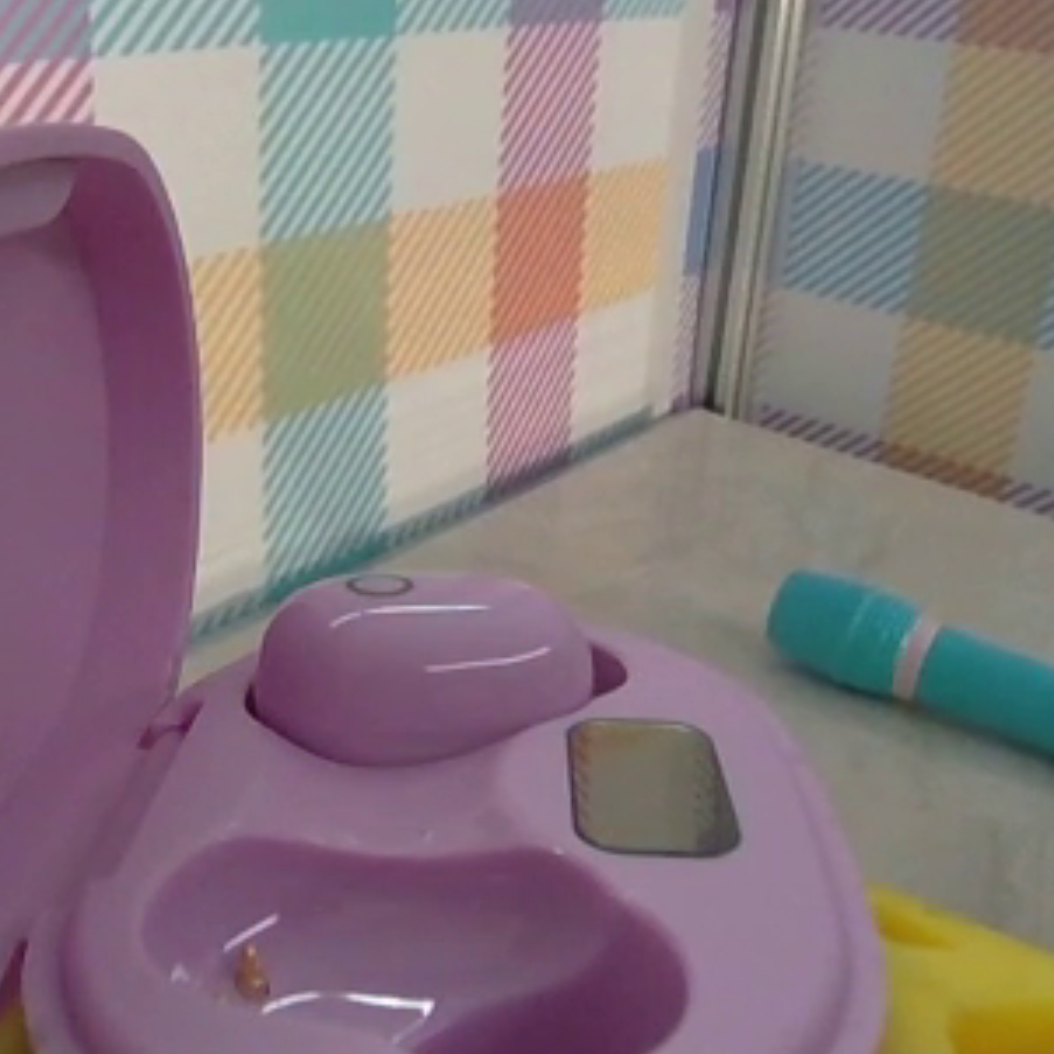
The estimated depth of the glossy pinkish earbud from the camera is 3 inches.
